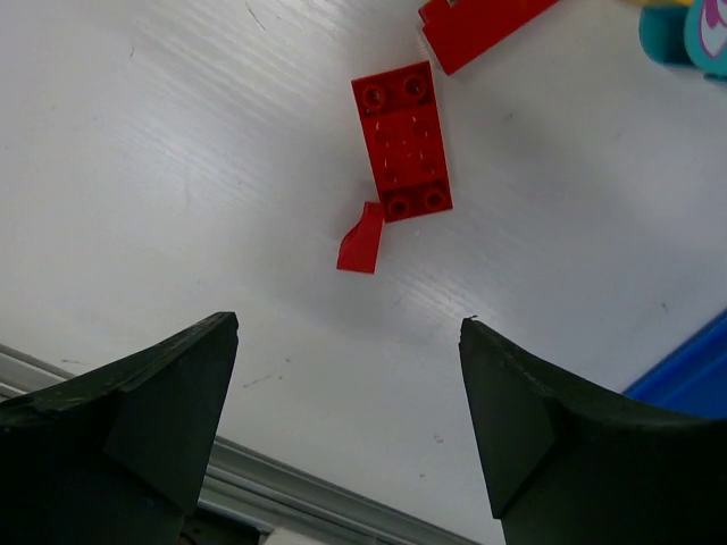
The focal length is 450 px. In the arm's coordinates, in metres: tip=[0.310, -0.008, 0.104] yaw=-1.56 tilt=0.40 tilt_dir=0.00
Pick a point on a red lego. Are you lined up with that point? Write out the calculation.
Red lego: pixel (394, 101)
Going straight down, the gripper lands at: (352, 239)
Error right in the picture ≈ 0.018 m
Error up in the picture ≈ 0.063 m
Picture right, in the arm's axes = (cos(yaw), sin(yaw)) = (cos(-1.56), sin(-1.56)) = (0.011, -1.000)
Picture up, in the arm's axes = (-sin(yaw), cos(yaw)) = (1.000, 0.011)
Move = error right · picture right + error up · picture up = 0.018 · (0.011, -1.000) + 0.063 · (1.000, 0.011) = (0.063, -0.017) m
Goal = tip + move = (0.310, -0.008) + (0.063, -0.017) = (0.373, -0.025) m
Length of the move = √(0.063² + (-0.017)²) = 0.065 m
Lined up (within 0.02 m)? 0.065 ≥ 0.02, so no
